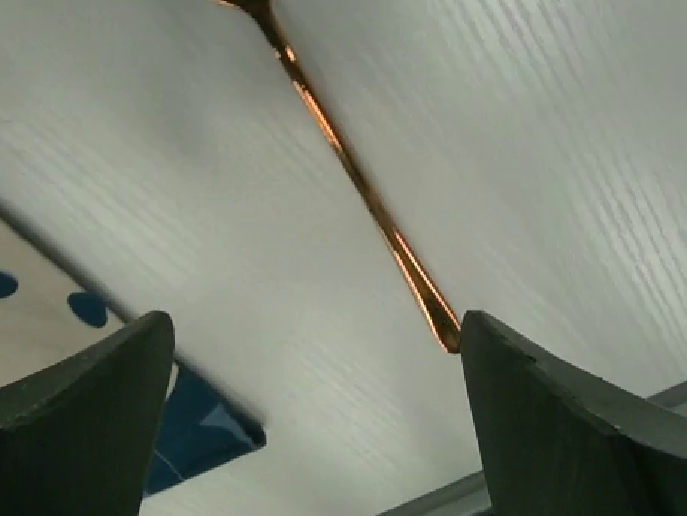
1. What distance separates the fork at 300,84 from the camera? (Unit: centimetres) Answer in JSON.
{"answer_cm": 17.0}
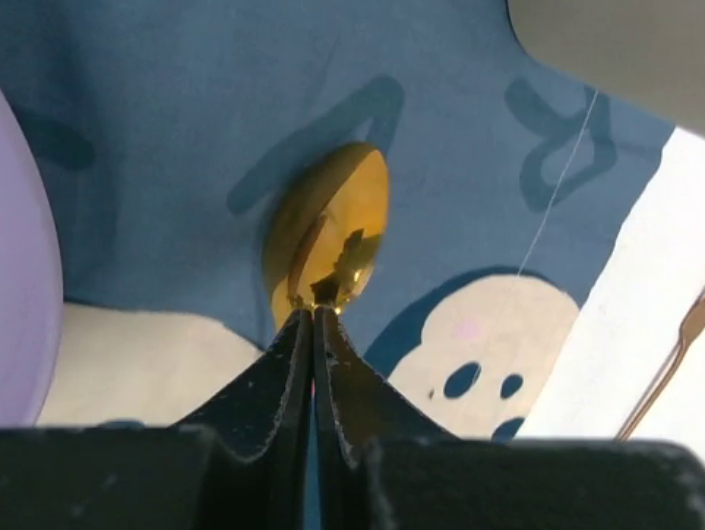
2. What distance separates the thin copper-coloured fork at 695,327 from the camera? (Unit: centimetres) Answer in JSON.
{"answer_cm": 32.6}
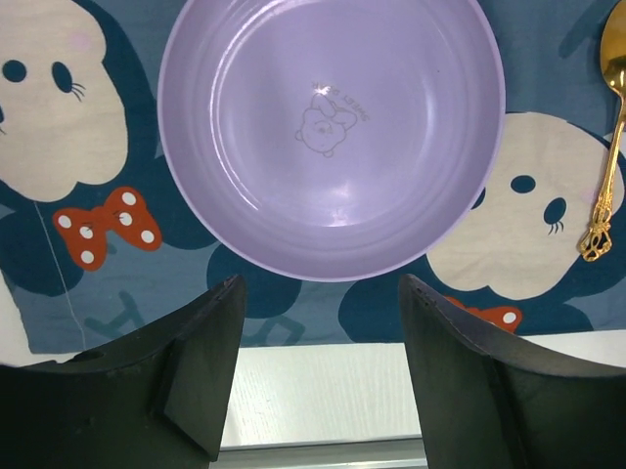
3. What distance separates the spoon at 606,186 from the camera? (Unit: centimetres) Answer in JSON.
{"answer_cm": 24.6}
